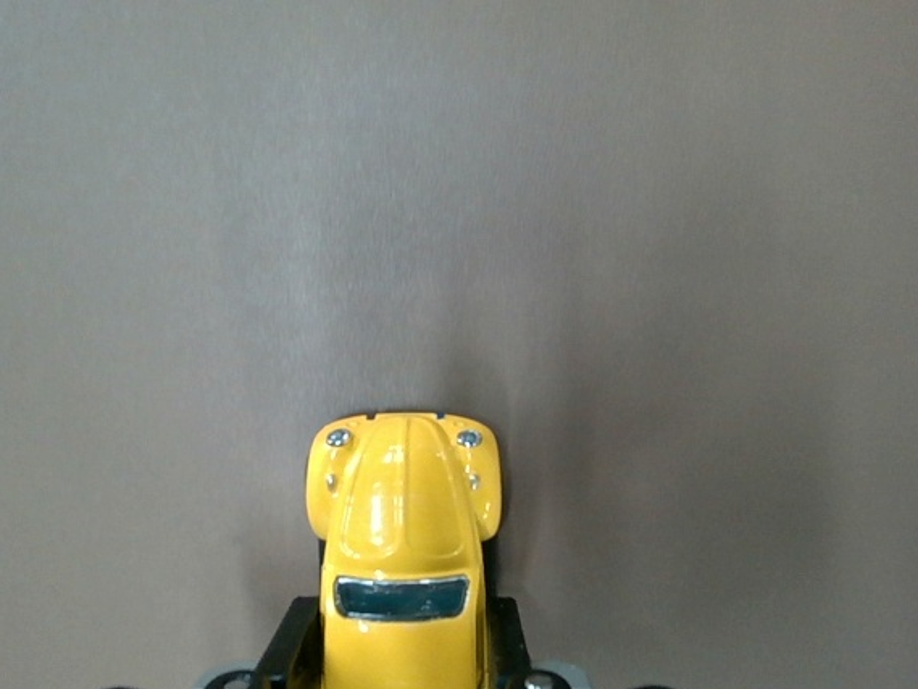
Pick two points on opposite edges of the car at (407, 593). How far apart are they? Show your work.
Real size ≈ 3.8 cm
Endpoints: (320, 593), (486, 593)
Size in the image = 486 − 320 = 166 px
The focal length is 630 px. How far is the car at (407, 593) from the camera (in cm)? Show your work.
Depth = focal length × real size / size in the image = 630 × 3.8 / 166 = 14.4 cm
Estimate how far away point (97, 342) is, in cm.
16.8
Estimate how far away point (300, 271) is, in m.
0.164
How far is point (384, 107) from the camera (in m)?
0.159
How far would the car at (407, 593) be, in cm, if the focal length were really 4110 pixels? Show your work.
Depth = focal length × real size / size in the image = 4110 × 3.8 / 166 = 94.1 cm
